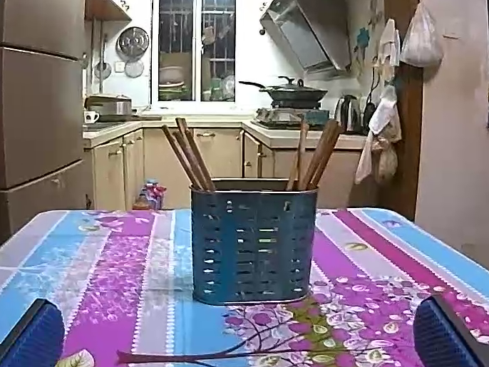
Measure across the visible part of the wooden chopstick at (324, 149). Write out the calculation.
Physical size ≈ 9.2 cm
Edges: (308, 190), (336, 120)
Apparent size = √((336 - 308)² + (190 - 120)²) = 75 px
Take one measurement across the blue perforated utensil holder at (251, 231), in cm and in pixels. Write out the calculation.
Physical size ≈ 14.2 cm
Edges: (192, 241), (312, 241)
Apparent size = 312 - 192 = 120 px
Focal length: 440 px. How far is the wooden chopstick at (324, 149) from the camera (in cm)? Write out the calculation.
Depth = focal length · physical size / apparent size = 440 · 9.2 / 75 = 54.0 cm
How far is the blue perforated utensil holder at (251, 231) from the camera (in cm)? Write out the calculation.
Depth = focal length · physical size / apparent size = 440 · 14.2 / 120 = 52.1 cm
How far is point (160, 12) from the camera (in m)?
3.698
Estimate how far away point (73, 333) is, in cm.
42.4
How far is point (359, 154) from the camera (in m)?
1.949
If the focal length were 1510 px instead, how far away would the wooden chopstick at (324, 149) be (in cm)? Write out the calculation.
Depth = focal length · physical size / apparent size = 1510 · 9.2 / 75 = 185.2 cm
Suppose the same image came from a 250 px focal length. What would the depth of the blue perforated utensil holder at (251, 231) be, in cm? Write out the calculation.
Depth = focal length · physical size / apparent size = 250 · 14.2 / 120 = 29.6 cm
